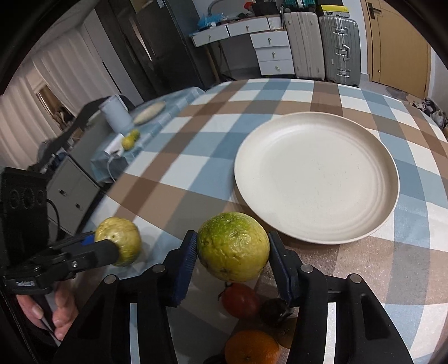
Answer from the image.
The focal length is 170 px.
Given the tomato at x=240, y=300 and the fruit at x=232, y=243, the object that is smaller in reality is the tomato.
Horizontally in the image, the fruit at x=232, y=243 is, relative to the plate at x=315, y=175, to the left.
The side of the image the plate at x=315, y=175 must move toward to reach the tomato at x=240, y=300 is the left.
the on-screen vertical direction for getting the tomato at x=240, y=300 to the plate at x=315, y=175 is up
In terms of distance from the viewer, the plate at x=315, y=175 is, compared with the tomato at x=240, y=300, farther.
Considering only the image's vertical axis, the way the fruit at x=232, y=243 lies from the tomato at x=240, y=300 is up.
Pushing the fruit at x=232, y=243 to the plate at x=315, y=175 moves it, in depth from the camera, farther
